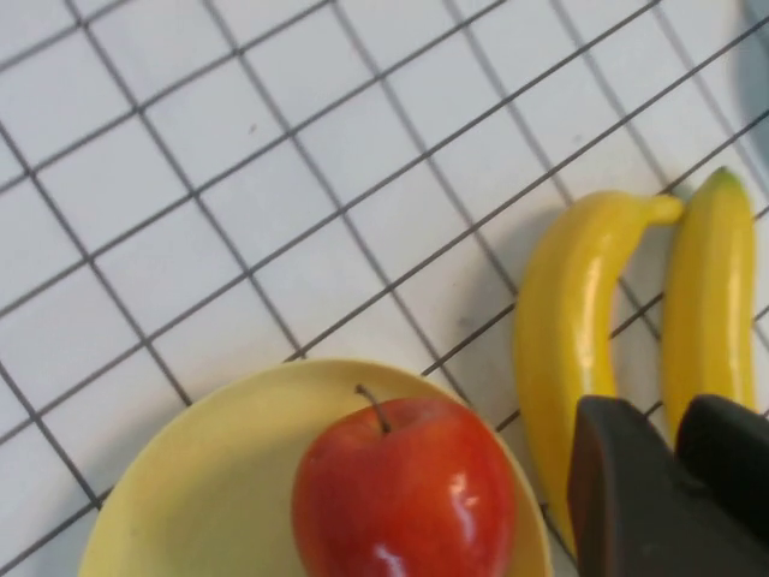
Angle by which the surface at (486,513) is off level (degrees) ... 29°
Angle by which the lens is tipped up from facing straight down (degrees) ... 16°
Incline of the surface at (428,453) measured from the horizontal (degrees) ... 32°
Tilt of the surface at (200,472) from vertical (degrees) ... 80°
